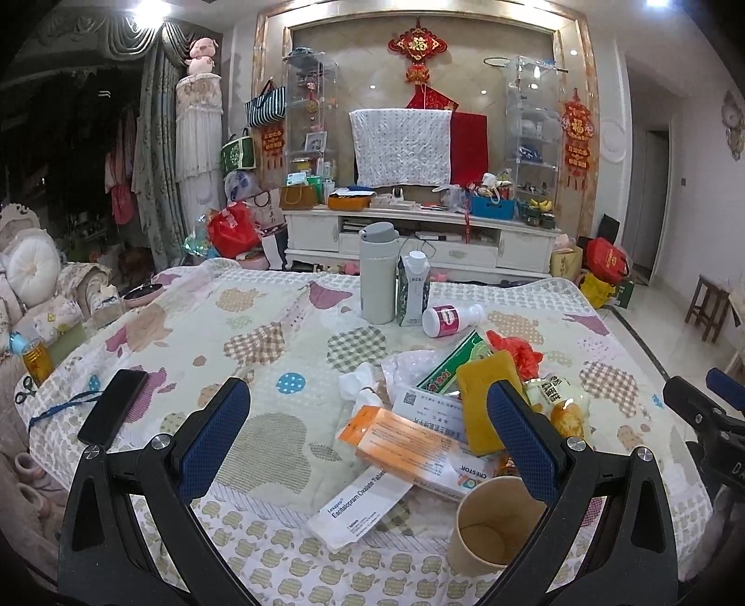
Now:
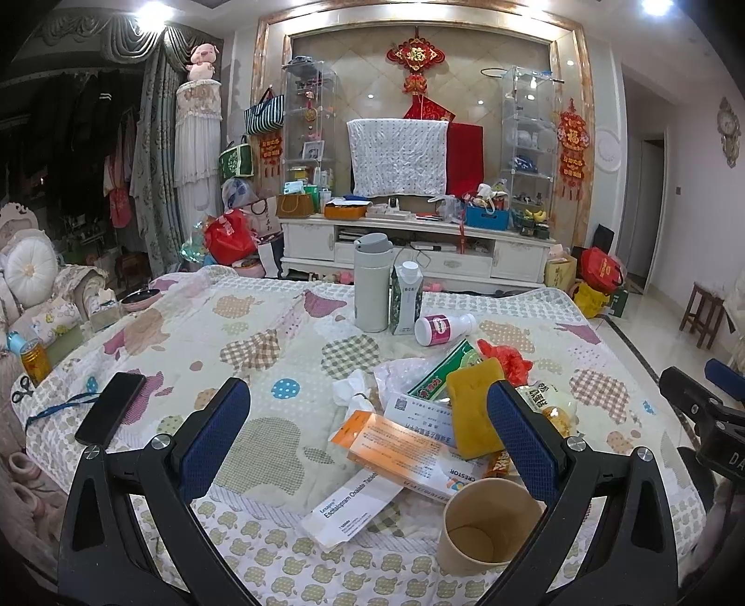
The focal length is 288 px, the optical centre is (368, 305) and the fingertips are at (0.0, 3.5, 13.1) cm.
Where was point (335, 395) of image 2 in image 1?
[342, 389]
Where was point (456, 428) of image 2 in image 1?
[466, 423]
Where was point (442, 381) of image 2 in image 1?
[452, 374]
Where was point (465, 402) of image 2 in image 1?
[476, 397]
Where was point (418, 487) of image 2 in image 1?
[428, 485]
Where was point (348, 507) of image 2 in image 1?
[356, 506]
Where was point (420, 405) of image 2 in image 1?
[430, 399]
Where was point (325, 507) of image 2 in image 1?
[333, 507]
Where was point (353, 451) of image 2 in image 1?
[361, 449]
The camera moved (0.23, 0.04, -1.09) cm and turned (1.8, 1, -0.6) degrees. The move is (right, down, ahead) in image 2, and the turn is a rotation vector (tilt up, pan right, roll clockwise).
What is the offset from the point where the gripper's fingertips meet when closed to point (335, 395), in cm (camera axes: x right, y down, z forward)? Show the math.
Match in image 1: (342, 389)
Lens distortion: small
With the camera's turn undone = (342, 389) rotated by (-1.8, -1, 0.6) degrees = (336, 399)
Disparity in y = 399 - 395 = 4 px, too small to triangulate
Estimated depth ~ 36.0 cm
Right of the camera ~ -4.3 cm
Down from the camera ~ 11.7 cm
Offset = (right, down, depth) - fingertips = (-4.3, 11.7, 36.0) - (0.0, 3.5, 13.1) = (-4.3, 8.2, 22.9) cm
Between the fingers? no
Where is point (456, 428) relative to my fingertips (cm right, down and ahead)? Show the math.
Match in image 1: (466, 423)
Lens distortion: too large to triangulate
Estimated depth ~ 25.5 cm
Right of the camera ~ 8.6 cm
Down from the camera ~ 12.1 cm
Offset = (right, down, depth) - fingertips = (8.6, 12.1, 25.5) - (0.0, 3.5, 13.1) = (8.6, 8.6, 12.4) cm
Between the fingers? no
